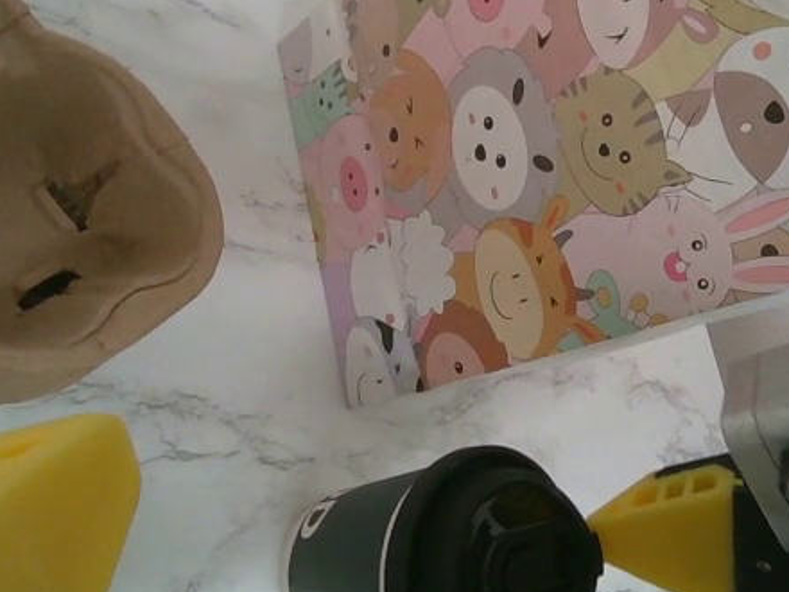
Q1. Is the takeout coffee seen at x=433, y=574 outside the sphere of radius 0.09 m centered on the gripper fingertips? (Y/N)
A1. Y

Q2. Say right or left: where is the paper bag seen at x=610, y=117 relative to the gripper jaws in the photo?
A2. Right

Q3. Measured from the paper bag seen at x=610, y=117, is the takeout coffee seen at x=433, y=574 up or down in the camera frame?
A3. Down

